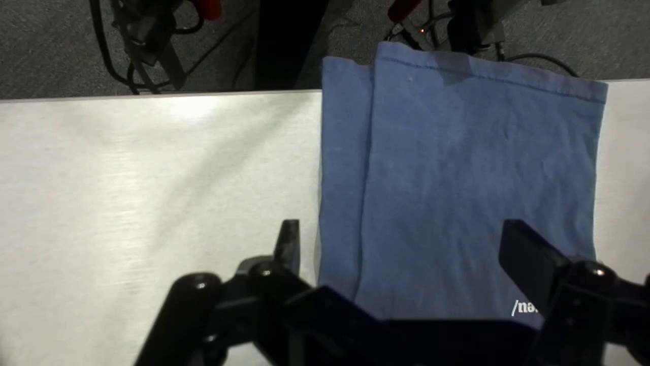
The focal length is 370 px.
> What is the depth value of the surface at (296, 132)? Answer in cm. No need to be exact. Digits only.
28
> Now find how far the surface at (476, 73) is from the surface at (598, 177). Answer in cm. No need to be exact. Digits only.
15
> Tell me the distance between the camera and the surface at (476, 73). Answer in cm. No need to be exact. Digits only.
30
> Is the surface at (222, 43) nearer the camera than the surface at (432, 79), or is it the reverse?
surface at (432, 79)
